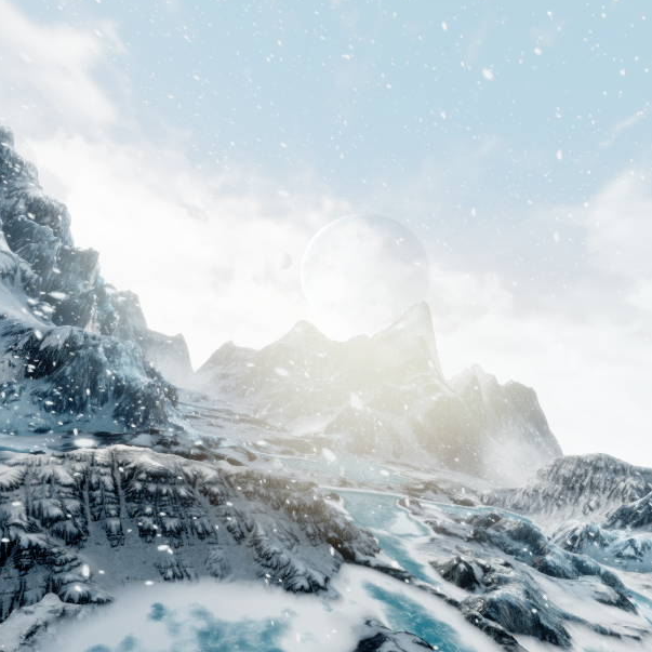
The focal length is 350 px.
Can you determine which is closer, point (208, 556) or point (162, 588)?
point (162, 588)

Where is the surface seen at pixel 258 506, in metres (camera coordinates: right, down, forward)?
(-1.78, 4.81, 9.19)

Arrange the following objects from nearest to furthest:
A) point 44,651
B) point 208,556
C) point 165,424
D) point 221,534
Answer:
point 44,651
point 208,556
point 221,534
point 165,424

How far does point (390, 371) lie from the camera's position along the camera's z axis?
67.9 m

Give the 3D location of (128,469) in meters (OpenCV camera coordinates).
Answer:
(-4.67, 3.41, 8.13)

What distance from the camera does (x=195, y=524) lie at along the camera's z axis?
7.68 meters

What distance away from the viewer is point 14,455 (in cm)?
717

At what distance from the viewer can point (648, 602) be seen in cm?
1180

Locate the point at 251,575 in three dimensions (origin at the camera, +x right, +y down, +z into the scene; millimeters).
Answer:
(-1509, 5064, 7004)

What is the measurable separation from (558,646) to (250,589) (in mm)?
6345

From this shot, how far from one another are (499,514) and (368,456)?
978 inches

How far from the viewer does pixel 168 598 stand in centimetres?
591

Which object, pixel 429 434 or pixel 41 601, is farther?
pixel 429 434

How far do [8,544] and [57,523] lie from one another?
0.89 metres

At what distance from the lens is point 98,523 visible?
21.8 feet

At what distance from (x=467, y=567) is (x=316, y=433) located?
35.7 m

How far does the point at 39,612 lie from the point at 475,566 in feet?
33.5

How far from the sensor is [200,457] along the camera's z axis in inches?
612

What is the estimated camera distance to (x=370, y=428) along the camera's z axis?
147 ft

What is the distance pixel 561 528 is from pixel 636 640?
10732mm

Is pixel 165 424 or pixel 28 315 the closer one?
pixel 165 424

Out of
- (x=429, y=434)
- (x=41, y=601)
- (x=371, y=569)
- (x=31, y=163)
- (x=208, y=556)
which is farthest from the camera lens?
(x=429, y=434)

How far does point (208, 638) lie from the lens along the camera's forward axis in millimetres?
5425
